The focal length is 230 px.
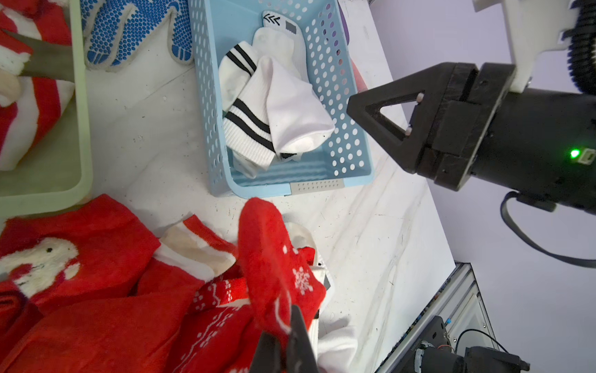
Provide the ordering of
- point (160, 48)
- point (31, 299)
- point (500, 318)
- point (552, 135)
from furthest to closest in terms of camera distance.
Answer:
1. point (500, 318)
2. point (160, 48)
3. point (31, 299)
4. point (552, 135)

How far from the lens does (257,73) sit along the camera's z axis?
283 millimetres

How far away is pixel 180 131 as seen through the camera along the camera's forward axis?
10.38 inches

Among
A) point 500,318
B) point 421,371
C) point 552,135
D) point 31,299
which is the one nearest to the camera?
point 552,135

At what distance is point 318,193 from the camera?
369 mm

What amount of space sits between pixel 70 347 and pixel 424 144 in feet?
0.871

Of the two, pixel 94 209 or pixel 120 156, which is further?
pixel 120 156

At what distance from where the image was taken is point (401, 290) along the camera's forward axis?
1.452 feet

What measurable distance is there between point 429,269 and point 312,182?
0.409 metres

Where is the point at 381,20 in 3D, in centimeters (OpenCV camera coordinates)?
(22.6, -42.6, 65.1)

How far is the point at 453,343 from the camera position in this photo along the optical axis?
1.626ft

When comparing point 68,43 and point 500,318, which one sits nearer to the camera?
point 68,43

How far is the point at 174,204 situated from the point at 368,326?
1.105 ft

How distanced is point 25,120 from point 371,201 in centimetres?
45.1

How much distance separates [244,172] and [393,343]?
37.1 centimetres

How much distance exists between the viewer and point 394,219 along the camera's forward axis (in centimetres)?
47.6

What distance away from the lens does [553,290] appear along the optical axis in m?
0.528

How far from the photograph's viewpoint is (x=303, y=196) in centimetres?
35.1

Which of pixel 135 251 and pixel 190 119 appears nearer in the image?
pixel 135 251

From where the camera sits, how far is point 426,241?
0.527m

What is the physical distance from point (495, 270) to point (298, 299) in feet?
2.300

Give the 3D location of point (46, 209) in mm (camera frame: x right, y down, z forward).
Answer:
(-150, 13, 130)

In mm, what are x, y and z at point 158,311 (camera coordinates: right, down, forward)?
(-109, 92, 175)
